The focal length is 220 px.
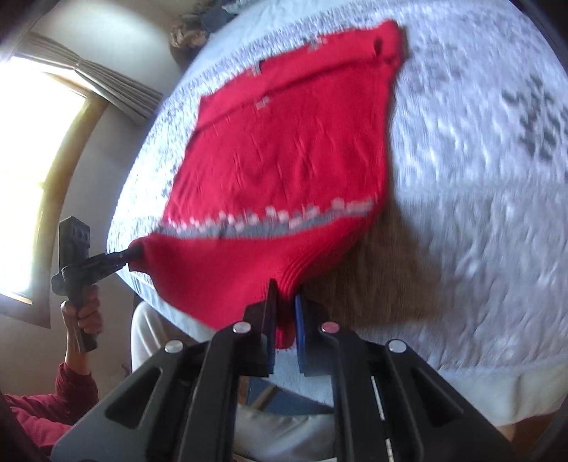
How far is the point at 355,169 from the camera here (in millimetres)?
194

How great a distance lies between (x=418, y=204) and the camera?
15.3cm

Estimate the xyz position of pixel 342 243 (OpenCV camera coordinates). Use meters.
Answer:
(0.040, 0.007, 0.147)

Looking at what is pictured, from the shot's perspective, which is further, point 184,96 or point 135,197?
point 184,96

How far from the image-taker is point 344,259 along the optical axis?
18.1 centimetres

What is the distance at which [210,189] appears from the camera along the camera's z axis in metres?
0.323

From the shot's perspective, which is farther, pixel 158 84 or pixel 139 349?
pixel 158 84

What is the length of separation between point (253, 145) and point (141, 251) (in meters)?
0.239

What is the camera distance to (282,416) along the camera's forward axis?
0.261 metres

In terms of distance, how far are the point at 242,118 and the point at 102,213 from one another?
128.1cm

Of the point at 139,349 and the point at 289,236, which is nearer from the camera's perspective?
the point at 289,236

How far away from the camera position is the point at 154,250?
0.282 meters

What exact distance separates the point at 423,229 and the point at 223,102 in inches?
18.58

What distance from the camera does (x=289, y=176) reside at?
0.791ft

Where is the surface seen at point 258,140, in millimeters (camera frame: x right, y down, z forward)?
(-38, -134, 297)

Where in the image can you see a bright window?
(43, 142)

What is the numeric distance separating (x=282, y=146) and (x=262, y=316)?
0.229 meters

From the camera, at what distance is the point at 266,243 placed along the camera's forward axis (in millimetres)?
225
